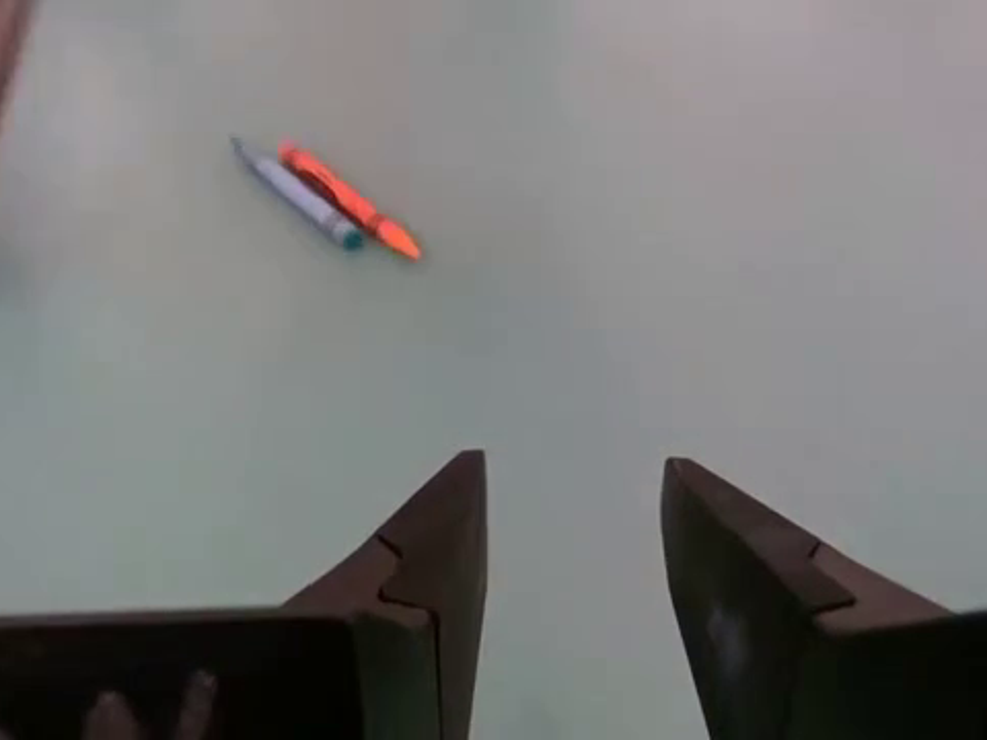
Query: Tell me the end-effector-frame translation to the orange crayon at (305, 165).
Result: left by 9.8 centimeters, up by 4.0 centimeters and forward by 19.0 centimeters
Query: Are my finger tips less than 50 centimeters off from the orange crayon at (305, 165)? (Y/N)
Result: Y
